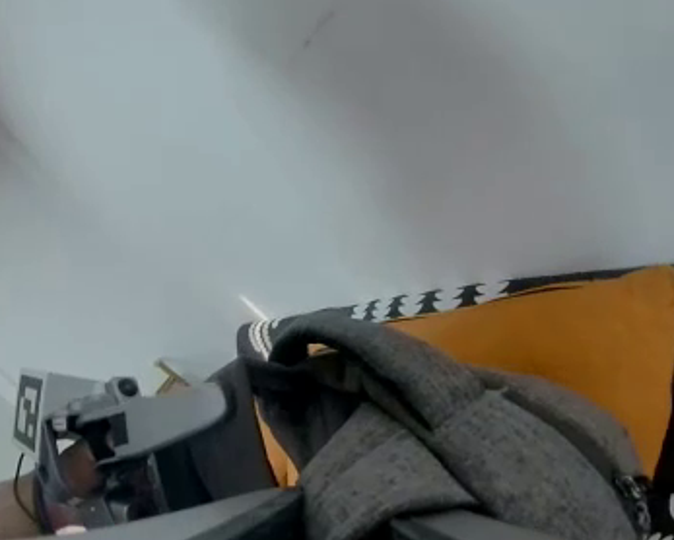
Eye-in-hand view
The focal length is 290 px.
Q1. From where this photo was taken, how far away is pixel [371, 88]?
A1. Depth: 302 millimetres.

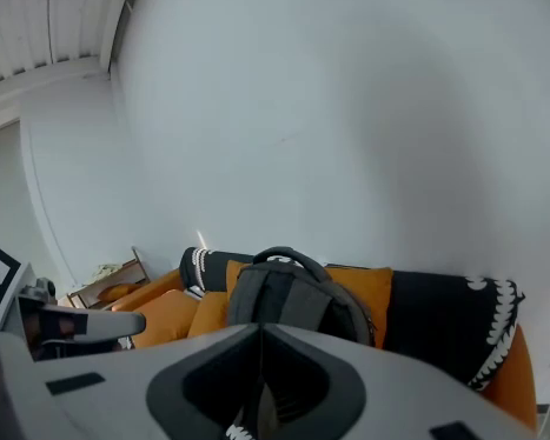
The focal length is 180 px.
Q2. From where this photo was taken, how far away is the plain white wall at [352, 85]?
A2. Depth: 317 millimetres.

